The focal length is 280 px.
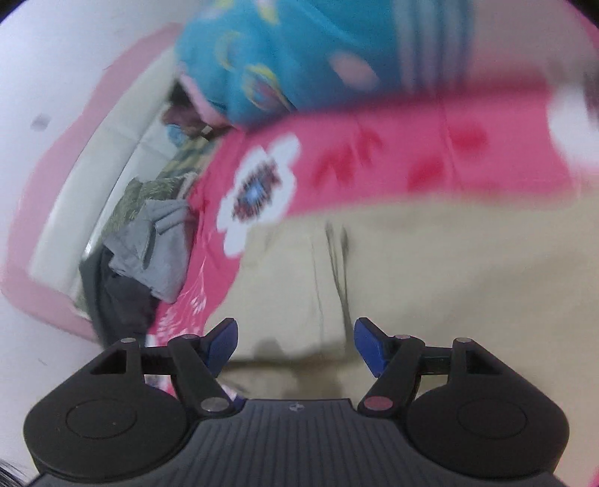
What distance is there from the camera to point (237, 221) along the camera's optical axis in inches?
21.17

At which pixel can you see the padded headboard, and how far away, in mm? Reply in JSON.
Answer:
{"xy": [94, 180], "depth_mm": 822}

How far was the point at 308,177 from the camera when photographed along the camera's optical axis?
440 mm

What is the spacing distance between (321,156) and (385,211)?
0.638 ft

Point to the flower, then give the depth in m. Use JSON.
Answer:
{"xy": [258, 190], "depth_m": 0.530}

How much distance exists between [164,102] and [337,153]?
1.002 metres

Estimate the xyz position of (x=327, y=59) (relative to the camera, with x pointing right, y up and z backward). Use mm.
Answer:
(43, 266, -310)

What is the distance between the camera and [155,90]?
0.964 m

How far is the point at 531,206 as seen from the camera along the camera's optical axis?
0.584 feet

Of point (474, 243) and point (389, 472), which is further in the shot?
point (474, 243)

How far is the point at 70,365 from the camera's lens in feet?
2.483

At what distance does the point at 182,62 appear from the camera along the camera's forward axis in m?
0.692

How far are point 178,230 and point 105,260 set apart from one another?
23.0 cm

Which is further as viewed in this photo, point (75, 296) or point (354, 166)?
point (75, 296)

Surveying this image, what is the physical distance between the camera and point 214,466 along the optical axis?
0.128 feet

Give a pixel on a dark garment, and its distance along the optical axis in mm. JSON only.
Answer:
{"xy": [120, 296], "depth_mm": 591}

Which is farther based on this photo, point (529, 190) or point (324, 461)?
point (529, 190)

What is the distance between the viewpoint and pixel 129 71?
89.8 centimetres

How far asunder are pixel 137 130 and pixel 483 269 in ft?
3.966

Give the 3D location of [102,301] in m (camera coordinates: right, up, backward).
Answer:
(-0.521, -0.122, -0.615)
